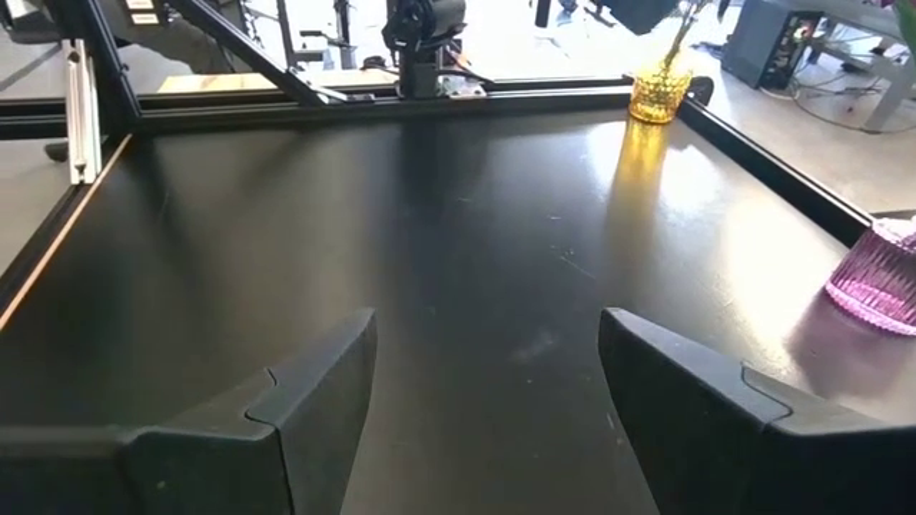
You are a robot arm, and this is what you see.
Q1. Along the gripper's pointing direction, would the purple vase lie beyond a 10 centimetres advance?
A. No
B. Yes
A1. B

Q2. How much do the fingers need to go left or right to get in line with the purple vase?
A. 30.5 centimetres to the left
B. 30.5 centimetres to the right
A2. B

